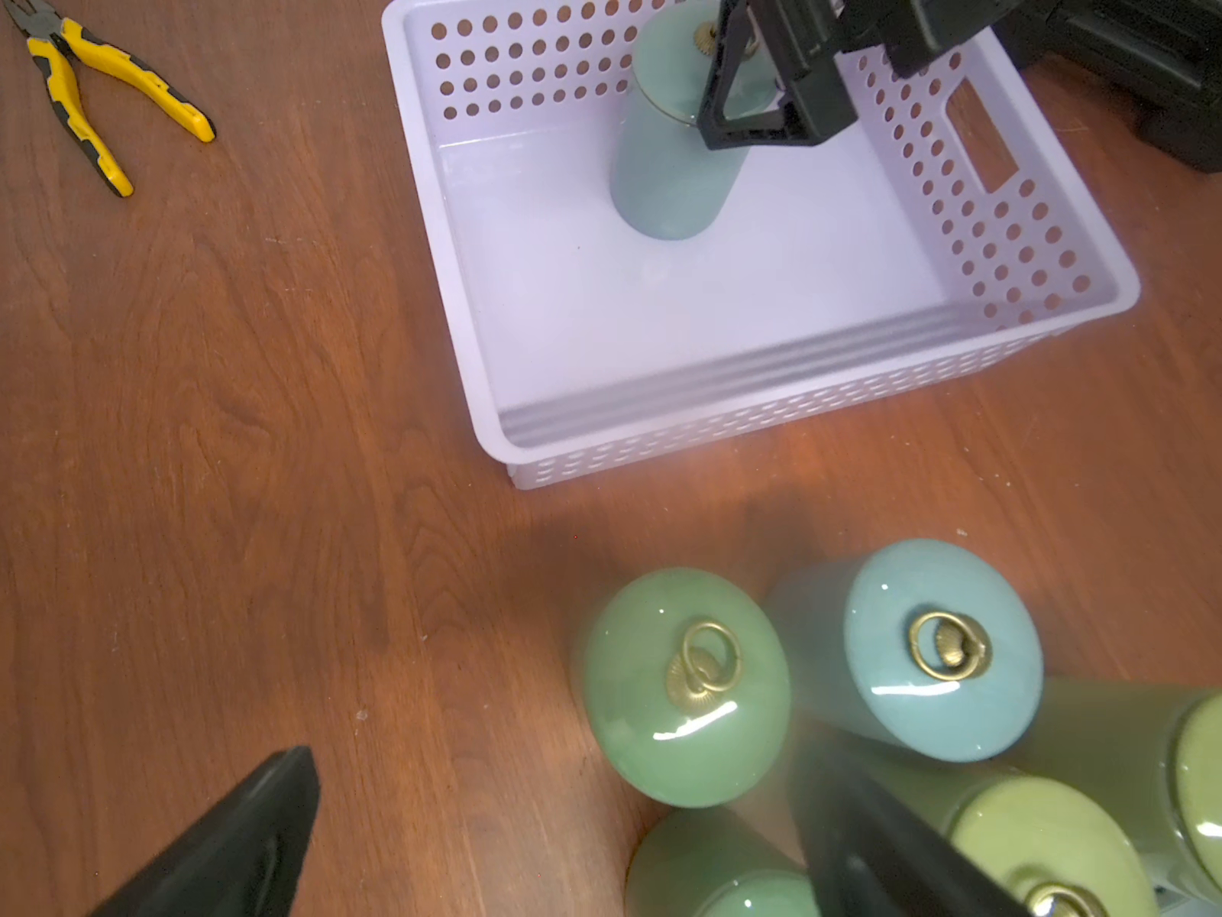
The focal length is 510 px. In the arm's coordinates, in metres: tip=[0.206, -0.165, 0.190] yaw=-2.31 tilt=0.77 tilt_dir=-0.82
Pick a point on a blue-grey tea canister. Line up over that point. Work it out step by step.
Blue-grey tea canister: at (906, 632)
Going straight down, the gripper lands at: (533, 681)
Gap right in the image ~ 0.140 m
Gap up in the image ~ 0.021 m
Image right, in the arm's axes = (cos(yaw), sin(yaw)) = (cos(-2.31), sin(-2.31)) = (-0.674, -0.739)
Image up, in the arm's axes = (-sin(yaw), cos(yaw)) = (0.739, -0.674)
Move = gap right * image right + gap up * image up = 0.140 * (-0.674, -0.739) + 0.021 * (0.739, -0.674) = (-0.079, -0.118) m
New position = tip + move = (0.206, -0.165) + (-0.079, -0.118) = (0.127, -0.283) m
Length of the move = sqrt((-0.079)**2 + (-0.118)**2) = 0.142 m
Already lined up (within 0.02 m)? 0.142 >= 0.02, so no
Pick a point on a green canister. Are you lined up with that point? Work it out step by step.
Green canister: at (683, 670)
Going straight down, the gripper lands at: (533, 681)
Gap right in the image ~ 0.051 m
Gap up in the image ~ 0.010 m
Image right, in the arm's axes = (cos(yaw), sin(yaw)) = (cos(-2.31), sin(-2.31)) = (-0.674, -0.739)
Image up, in the arm's axes = (-sin(yaw), cos(yaw)) = (0.739, -0.674)
Move = gap right * image right + gap up * image up = 0.051 * (-0.674, -0.739) + 0.010 * (0.739, -0.674) = (-0.027, -0.044) m
New position = tip + move = (0.206, -0.165) + (-0.027, -0.044) = (0.179, -0.209) m
Length of the move = sqrt((-0.027)**2 + (-0.044)**2) = 0.052 m
Lined up (within 0.02 m)? 0.052 >= 0.02, so no
